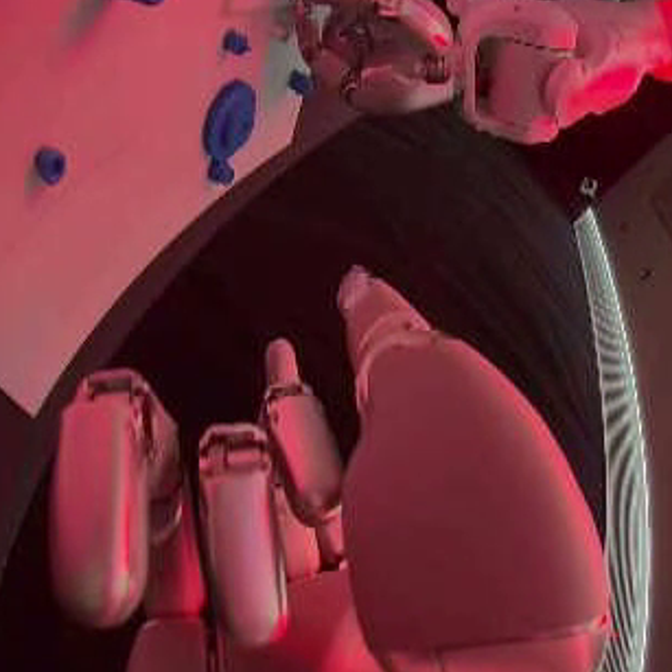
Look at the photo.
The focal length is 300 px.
Operator: Which sits closer to the camera, the spot at column 447, row 239 or the spot at column 570, row 285, in this frame? Answer in JSON.
Robot: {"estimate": "spot at column 447, row 239"}
Operator: Any idea how far the spot at column 412, row 279 is from the spot at column 570, row 285 (mm)? Answer in JSON.
Robot: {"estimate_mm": 1395}
Operator: depth of the spot at column 541, row 248
Measure in mm. Answer in JSON.
Robot: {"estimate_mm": 1497}
Operator: Can you tell me whether the spot at column 454, row 252 or the spot at column 149, row 169 is closer to the camera? Answer in JSON.
Robot: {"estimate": "spot at column 149, row 169"}
Operator: what depth is the spot at column 480, row 228 at
Measure in mm. Answer in JSON.
Robot: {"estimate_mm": 1230}
Operator: Determine whether the spot at column 412, row 279 is positioned at a distance of less than 2000 millimetres from the camera. Answer in JSON.
Robot: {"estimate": true}
